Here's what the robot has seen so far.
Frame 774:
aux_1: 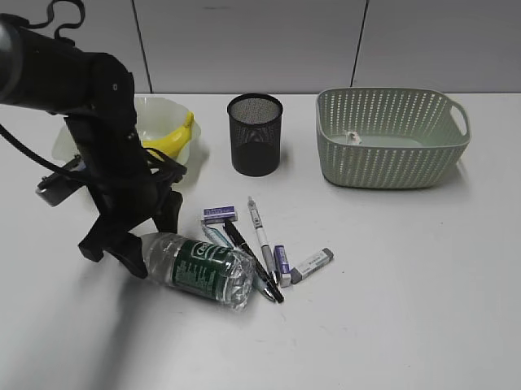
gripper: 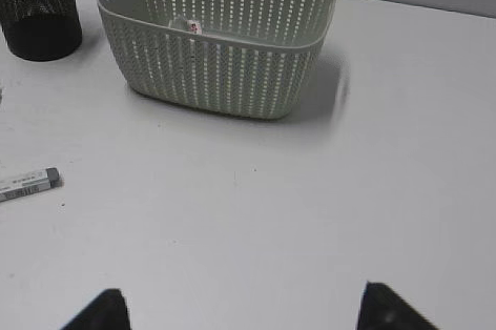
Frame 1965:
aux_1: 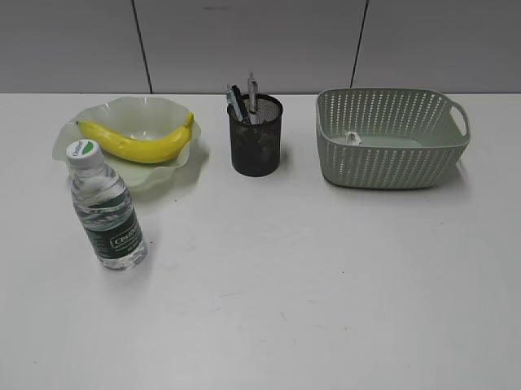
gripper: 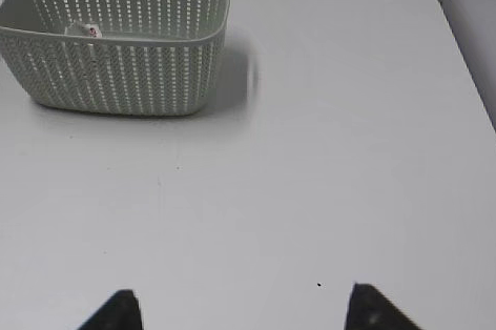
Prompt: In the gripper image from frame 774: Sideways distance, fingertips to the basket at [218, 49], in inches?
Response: 0.7 in to the left

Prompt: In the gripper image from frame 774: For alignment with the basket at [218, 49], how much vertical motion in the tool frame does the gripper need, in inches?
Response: 0.9 in up

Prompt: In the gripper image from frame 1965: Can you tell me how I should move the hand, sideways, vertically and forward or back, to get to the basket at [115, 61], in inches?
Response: 4.0 in to the left, 0.6 in up and 13.7 in forward

